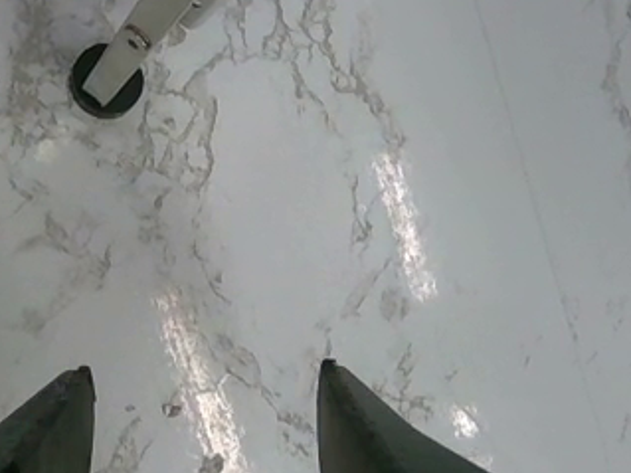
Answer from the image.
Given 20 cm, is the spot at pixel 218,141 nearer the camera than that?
No
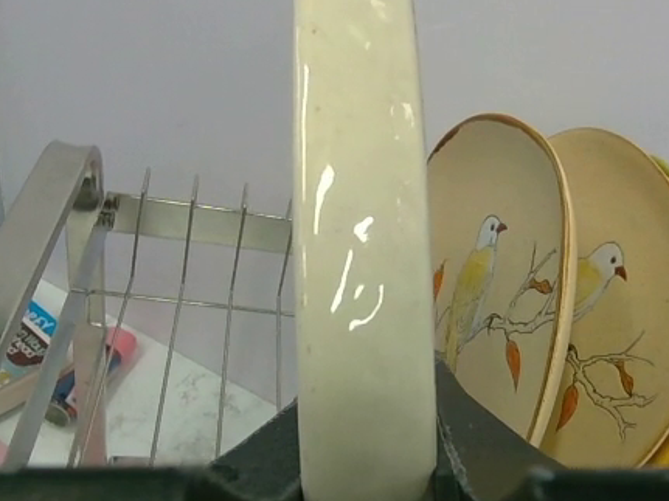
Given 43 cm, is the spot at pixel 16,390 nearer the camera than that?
No
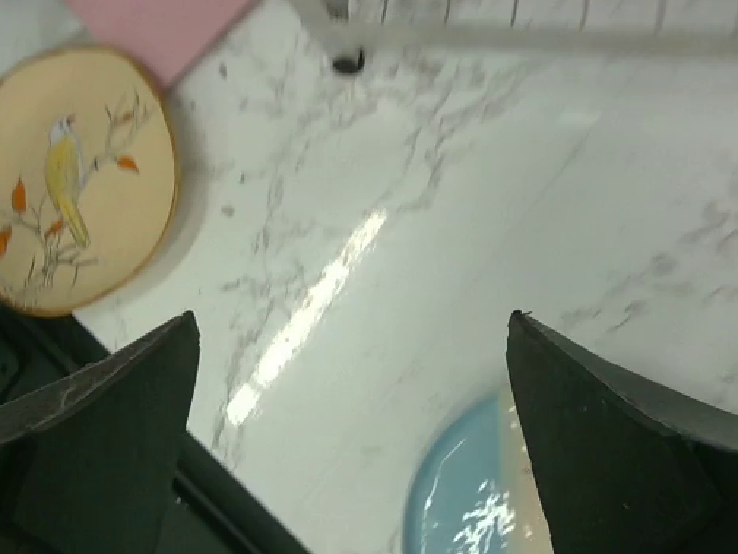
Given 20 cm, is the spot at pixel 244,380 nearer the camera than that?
No
